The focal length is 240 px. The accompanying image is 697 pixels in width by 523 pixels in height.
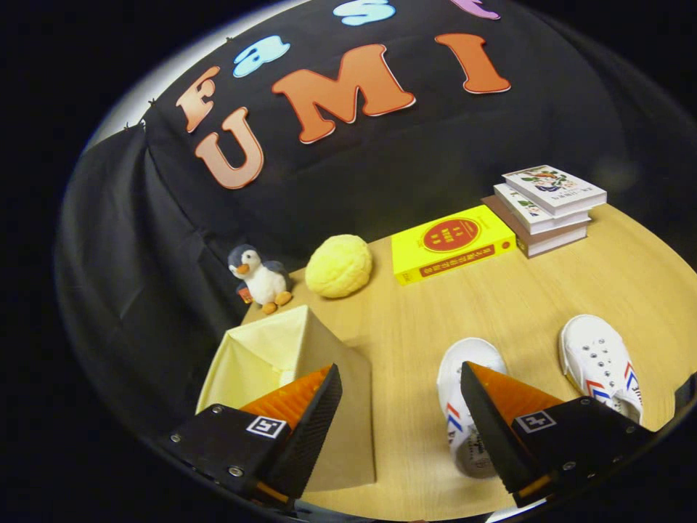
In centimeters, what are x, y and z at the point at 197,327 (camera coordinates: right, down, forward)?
(-72.6, 33.2, 91.3)

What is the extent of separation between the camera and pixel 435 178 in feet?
2.17

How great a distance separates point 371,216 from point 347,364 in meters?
0.60

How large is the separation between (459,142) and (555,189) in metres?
0.34

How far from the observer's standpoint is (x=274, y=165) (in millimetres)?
760

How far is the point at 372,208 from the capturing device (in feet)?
2.55

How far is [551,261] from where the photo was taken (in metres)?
0.34

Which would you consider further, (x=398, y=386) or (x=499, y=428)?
(x=398, y=386)

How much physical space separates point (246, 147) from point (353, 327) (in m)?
0.79

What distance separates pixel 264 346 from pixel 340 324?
185 mm

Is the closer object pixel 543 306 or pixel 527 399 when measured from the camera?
pixel 527 399

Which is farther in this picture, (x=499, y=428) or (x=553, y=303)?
(x=553, y=303)

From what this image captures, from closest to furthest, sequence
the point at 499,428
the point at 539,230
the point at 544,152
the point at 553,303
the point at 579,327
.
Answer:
the point at 499,428 → the point at 579,327 → the point at 553,303 → the point at 539,230 → the point at 544,152

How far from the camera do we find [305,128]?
653 millimetres

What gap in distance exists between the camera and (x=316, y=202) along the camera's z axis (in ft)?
2.67

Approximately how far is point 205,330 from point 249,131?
3.201 feet

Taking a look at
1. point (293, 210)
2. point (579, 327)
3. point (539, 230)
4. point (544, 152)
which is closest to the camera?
point (579, 327)

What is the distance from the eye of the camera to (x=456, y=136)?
0.56 meters

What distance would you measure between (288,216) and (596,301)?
3.096ft

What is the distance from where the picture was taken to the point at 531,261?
36.7 cm

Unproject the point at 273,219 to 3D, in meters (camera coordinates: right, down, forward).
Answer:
(-0.303, -0.188, 0.903)

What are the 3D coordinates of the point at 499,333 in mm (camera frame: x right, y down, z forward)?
(222, 126, 291)

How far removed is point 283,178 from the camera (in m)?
0.78
